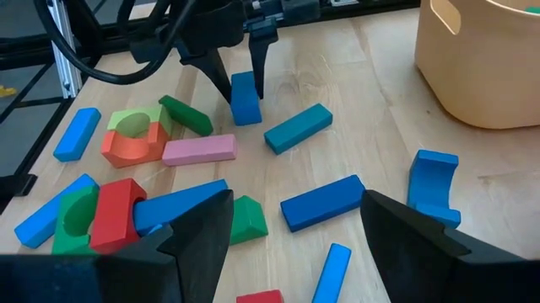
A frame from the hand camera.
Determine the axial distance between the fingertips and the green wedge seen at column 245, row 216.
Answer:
Still 9 cm.
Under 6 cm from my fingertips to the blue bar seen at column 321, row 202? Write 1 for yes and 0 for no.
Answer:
0
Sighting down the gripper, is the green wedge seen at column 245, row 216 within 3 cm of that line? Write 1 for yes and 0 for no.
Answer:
0
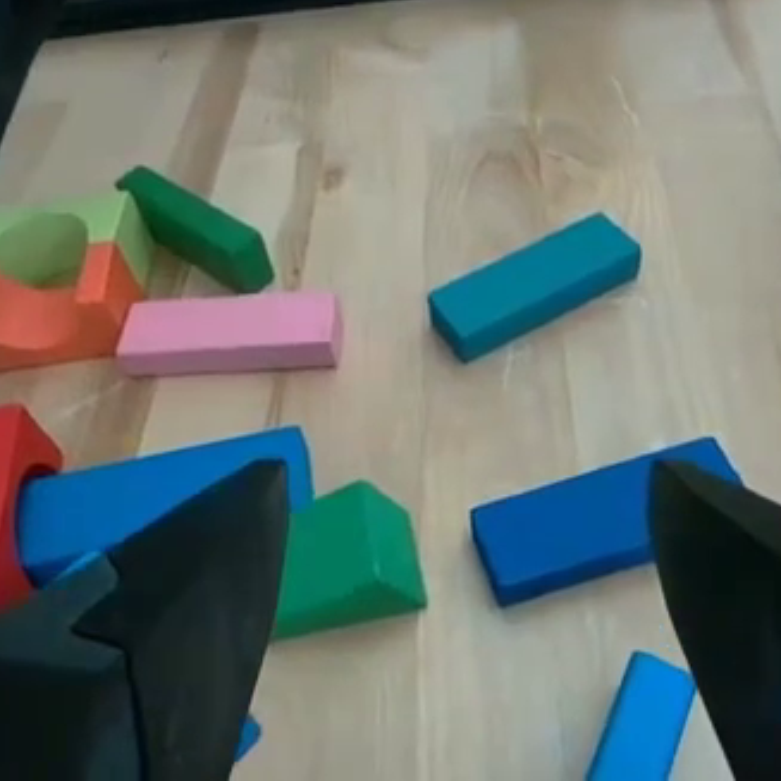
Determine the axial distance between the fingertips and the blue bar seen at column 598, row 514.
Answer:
Still 8 cm.
